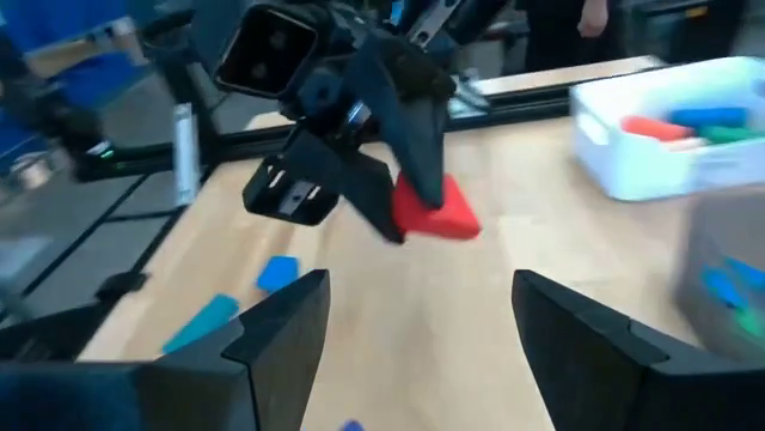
Query: To close the horizontal gap between the blue square block at <280, 273> and the gripper by moving only the blue square block at <280, 273>, should it be shifted left or right?
Result: Right
Query: Is the sign of range_to(the blue square block at <280, 273>) minus range_to(the red block at <450, 222>) positive or negative?
Result: Positive
Query: To list the blue square block at <280, 273> ahead of the red block at <450, 222> when naming things across the image from one edge to the other, which edge, right or left, do you begin at?
Result: Left
